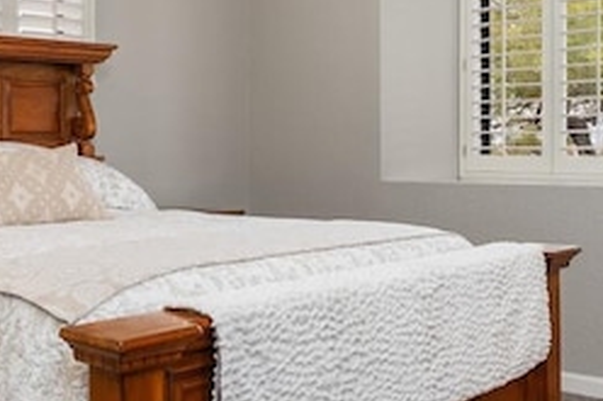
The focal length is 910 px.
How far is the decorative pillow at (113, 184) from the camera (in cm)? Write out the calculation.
Opposite edges: (80, 157), (143, 212)
Actual span ≈ 33.5 cm
Apparent span = √((143 − 80)² + (212 − 157)²) = 84 px
Depth = focal length × actual span / apparent span = 910 × 33.5 / 84 = 362.9 cm
